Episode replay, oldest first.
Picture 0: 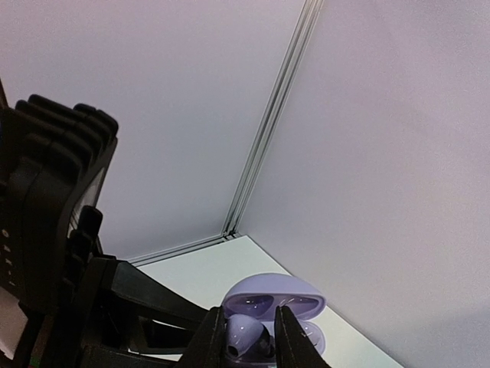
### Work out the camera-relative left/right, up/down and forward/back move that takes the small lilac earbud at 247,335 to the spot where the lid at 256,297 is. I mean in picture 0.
right: 0.4cm, then up: 0.8cm, then forward: 1.9cm

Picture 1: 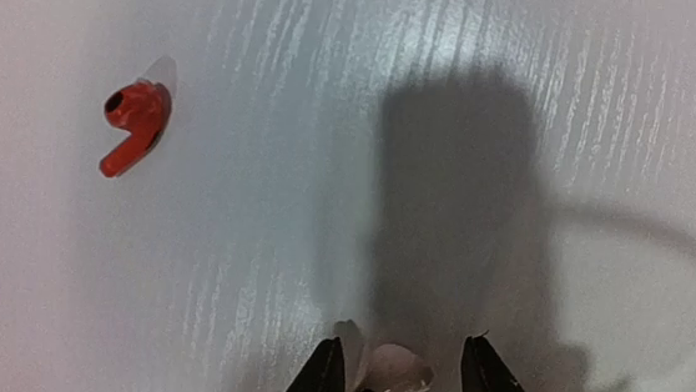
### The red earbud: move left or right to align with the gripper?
right

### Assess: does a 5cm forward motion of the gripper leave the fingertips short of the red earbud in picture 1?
nope

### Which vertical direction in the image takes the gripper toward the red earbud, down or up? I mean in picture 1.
up

